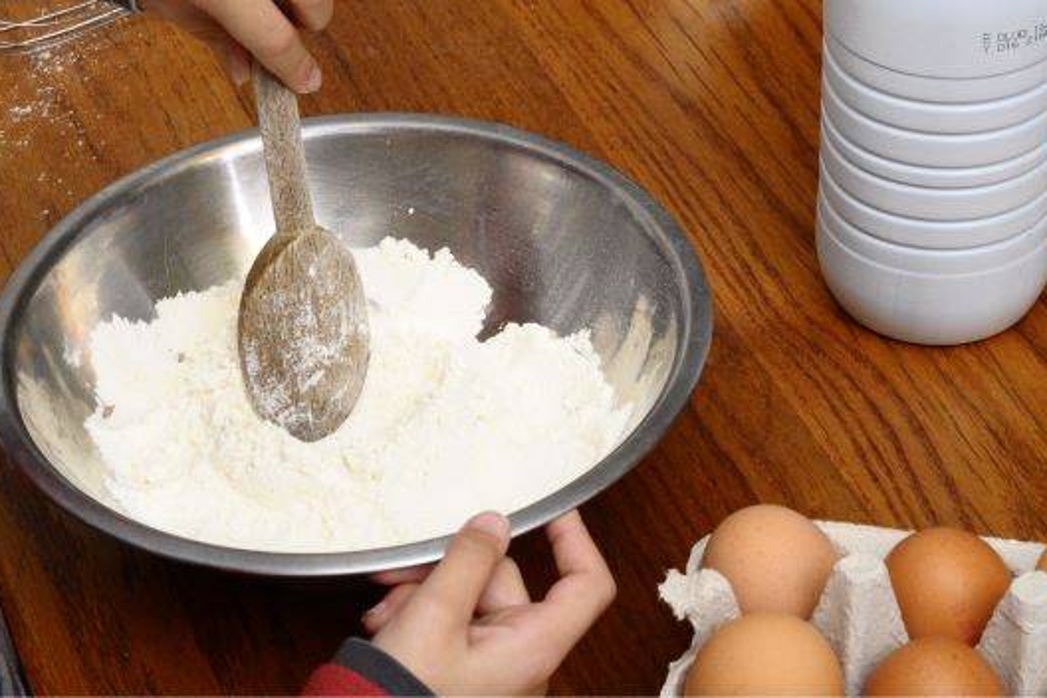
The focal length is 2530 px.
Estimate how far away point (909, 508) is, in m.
0.979
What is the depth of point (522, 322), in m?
1.081
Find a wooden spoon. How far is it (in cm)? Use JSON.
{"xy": [298, 296], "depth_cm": 101.5}
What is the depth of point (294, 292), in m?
1.014
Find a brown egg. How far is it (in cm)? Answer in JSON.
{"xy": [772, 560], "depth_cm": 87.1}
